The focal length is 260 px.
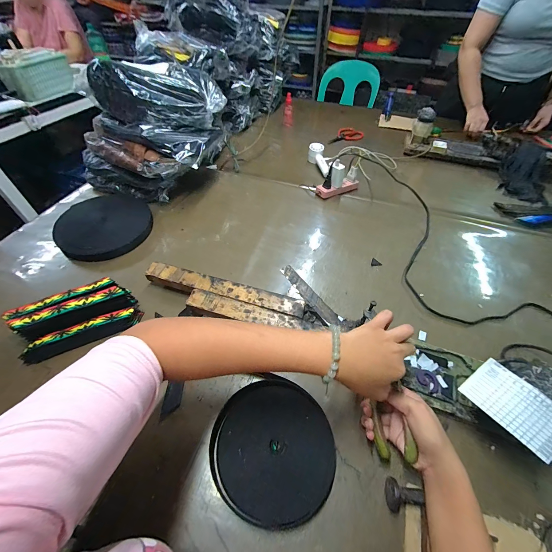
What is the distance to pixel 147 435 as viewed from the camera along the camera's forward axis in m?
0.384

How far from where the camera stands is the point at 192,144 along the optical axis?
25.65 inches

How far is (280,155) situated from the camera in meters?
1.216

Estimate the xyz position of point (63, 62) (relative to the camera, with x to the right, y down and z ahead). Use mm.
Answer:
(-1013, -1017, 1254)

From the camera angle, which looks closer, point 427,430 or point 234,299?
point 427,430

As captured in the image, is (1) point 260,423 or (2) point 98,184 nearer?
(1) point 260,423

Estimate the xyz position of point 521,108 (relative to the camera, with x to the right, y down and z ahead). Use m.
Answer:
(1.089, -0.743, 1.168)

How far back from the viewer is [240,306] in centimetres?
47.9

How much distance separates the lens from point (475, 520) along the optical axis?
0.903 ft

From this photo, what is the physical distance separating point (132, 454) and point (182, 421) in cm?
7.2

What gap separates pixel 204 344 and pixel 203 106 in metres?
0.656

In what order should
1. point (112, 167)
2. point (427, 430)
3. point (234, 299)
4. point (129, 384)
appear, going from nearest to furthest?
point (129, 384) → point (427, 430) → point (234, 299) → point (112, 167)

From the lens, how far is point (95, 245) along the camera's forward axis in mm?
629

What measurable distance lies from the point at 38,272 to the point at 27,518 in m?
0.615

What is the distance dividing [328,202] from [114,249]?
0.580m

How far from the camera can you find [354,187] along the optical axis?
801mm

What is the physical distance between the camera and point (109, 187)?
74.6cm

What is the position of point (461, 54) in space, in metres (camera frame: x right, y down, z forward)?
(0.781, -0.932, 1.110)

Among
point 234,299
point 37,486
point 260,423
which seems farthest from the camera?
point 234,299

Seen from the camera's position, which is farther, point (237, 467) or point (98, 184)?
point (98, 184)

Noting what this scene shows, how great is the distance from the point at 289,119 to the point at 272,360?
1191 mm

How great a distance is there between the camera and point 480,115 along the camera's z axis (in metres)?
1.074

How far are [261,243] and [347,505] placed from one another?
1.633 feet
